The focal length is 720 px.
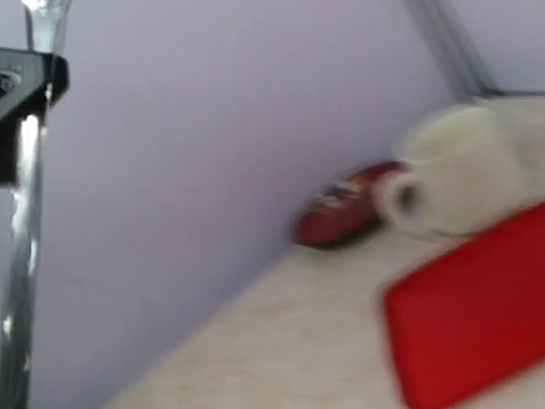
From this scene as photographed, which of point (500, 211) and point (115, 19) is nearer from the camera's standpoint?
point (500, 211)

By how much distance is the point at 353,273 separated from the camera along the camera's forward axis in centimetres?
72.6

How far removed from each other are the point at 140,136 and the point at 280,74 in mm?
190

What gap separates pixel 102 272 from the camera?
2.707 ft

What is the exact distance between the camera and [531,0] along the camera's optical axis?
2.561 ft

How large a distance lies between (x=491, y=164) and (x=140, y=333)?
0.458 metres

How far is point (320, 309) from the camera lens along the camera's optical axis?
700mm

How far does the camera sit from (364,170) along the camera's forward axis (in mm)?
891

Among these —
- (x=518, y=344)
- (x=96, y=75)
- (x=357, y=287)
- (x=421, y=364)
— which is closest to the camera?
(x=518, y=344)

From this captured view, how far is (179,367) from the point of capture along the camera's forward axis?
76.9cm

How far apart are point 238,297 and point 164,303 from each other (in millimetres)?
92

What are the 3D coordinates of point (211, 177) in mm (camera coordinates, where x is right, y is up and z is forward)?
(-73, 32, 862)

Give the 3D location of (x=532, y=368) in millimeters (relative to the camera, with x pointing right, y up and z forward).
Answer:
(174, -111, 459)

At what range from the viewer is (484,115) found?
2.111ft

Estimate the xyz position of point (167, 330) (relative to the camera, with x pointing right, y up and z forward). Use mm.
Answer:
(-127, -151, 862)

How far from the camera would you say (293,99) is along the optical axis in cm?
89.2

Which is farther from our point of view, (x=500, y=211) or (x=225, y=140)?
(x=225, y=140)

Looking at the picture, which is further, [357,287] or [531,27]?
[531,27]

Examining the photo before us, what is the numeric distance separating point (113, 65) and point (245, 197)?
22.2 centimetres

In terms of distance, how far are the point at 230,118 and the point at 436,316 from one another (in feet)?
1.287

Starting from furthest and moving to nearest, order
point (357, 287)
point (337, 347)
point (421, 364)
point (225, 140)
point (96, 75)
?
point (225, 140)
point (96, 75)
point (357, 287)
point (337, 347)
point (421, 364)

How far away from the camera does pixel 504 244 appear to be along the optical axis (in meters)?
0.605

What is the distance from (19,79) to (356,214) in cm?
53.9
